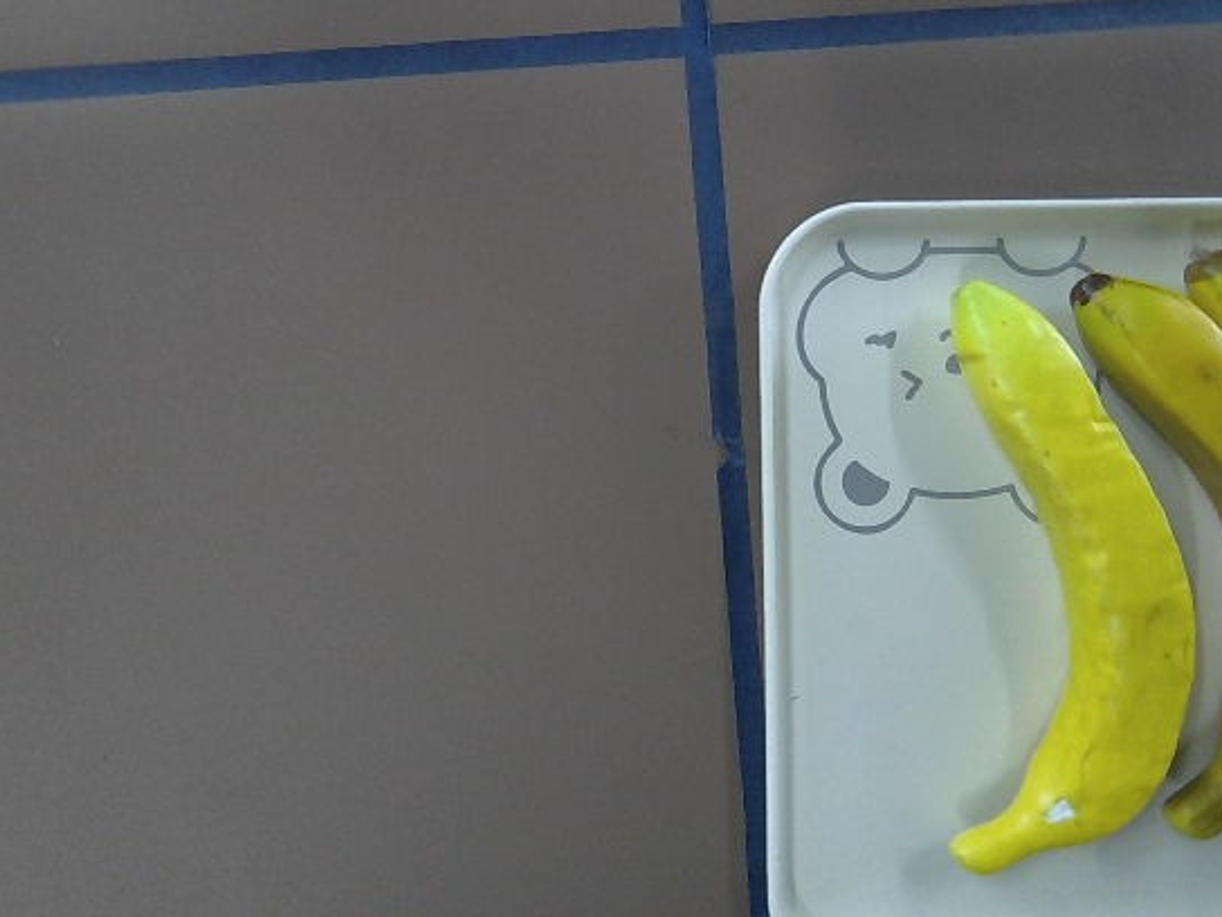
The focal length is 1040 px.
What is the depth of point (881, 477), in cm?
35.7
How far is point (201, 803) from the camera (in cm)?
34.7
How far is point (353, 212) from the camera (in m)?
0.339
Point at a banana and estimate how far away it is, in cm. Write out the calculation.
Pixel: (1108, 747)
Opposite edges: (1072, 844), (1074, 354)
Apparent size = sqrt((1074 - 1072)^2 + (844 - 354)^2) = 490 px
True size ≈ 15.9 cm
Depth = focal length * true size / apparent size = 1040 * 15.9 / 490 = 33.7 cm
